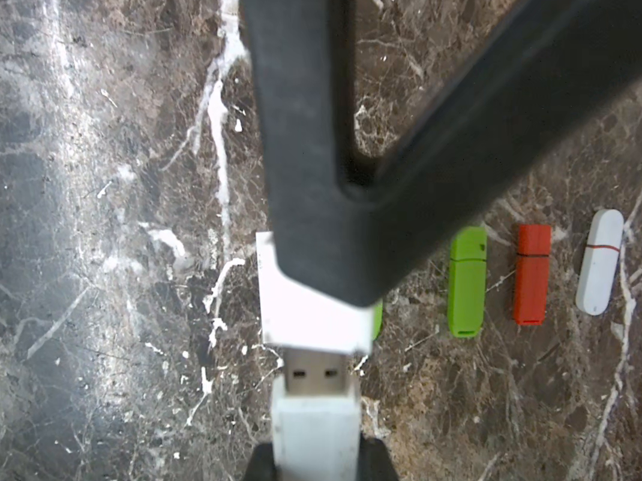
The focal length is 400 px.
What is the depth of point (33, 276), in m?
0.201
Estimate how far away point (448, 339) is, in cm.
23.9
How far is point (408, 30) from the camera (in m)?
0.217
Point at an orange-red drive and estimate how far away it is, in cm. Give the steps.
Position in the image: (534, 244)
Edges: (527, 324), (536, 224)
Apparent size = √((536 − 527)² + (324 − 224)²) = 100 px
Physical size ≈ 5.5 cm
Distance from the camera = focal length × physical size / apparent size = 400 × 5.5 / 100 = 22.0 cm
